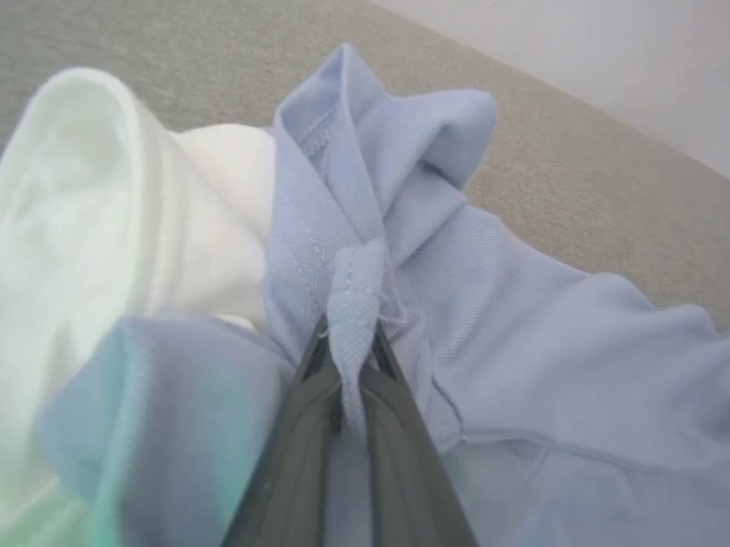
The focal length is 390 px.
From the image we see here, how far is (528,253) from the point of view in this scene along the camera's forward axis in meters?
0.190

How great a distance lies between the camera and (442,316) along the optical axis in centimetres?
14.8

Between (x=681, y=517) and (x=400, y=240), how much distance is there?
0.595 ft

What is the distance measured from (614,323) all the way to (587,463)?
6.3cm

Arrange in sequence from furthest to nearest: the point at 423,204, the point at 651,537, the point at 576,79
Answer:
the point at 576,79, the point at 651,537, the point at 423,204

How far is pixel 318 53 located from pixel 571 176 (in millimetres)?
188

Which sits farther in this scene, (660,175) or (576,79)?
(576,79)

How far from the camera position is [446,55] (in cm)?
30.1

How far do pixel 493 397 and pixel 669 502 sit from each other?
106mm

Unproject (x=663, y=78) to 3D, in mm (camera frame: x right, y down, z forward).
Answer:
(408, -267, 514)

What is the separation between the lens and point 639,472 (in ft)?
0.556

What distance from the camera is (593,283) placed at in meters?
0.192

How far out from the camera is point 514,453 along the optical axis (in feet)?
0.493

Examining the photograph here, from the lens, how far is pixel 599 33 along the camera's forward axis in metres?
0.466

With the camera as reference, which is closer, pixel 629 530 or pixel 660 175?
pixel 629 530

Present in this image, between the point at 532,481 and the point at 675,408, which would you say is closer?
the point at 532,481

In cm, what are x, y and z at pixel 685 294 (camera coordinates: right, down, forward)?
(21.1, 1.4, 25.4)

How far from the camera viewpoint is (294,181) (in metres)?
0.112

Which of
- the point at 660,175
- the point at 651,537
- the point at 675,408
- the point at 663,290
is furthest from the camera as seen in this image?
the point at 660,175

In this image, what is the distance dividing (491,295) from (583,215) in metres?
0.138

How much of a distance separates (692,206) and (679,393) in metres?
0.231

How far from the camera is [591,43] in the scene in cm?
47.7

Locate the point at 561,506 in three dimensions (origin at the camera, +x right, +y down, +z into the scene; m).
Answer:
(0.075, 0.089, 0.149)
